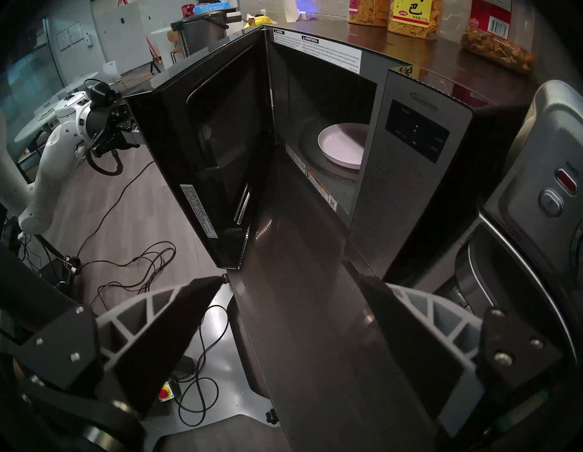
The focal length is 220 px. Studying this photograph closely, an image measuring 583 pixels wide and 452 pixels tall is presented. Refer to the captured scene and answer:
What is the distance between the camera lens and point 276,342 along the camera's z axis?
316 mm

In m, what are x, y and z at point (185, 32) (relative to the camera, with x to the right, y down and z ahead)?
(-0.546, -0.992, 0.988)

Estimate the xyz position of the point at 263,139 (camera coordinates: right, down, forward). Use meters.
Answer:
(-0.065, -0.208, 0.557)

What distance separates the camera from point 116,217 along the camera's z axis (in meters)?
1.69

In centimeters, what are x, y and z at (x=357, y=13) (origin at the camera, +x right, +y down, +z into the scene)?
(14.0, -42.4, 38.0)

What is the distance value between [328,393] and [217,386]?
87.0 centimetres

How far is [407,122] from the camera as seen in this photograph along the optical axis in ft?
0.58

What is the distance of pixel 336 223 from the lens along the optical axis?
0.45m

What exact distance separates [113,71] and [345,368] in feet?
17.02

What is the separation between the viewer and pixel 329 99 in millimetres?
613

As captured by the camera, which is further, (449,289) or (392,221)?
(392,221)

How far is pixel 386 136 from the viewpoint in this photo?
0.673 feet

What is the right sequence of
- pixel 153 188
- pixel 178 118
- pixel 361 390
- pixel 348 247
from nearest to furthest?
pixel 178 118 < pixel 361 390 < pixel 348 247 < pixel 153 188

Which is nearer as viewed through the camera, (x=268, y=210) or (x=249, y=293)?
(x=249, y=293)

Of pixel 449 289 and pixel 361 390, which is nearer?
pixel 449 289

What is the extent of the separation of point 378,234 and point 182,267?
137.1 centimetres

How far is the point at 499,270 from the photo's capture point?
12.7 cm

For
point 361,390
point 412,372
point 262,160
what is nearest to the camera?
point 412,372

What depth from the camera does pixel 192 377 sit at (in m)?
0.90

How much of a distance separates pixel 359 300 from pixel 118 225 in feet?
6.45

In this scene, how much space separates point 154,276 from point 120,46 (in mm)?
4950

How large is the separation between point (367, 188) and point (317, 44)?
23.0 centimetres

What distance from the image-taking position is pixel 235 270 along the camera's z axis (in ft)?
1.29
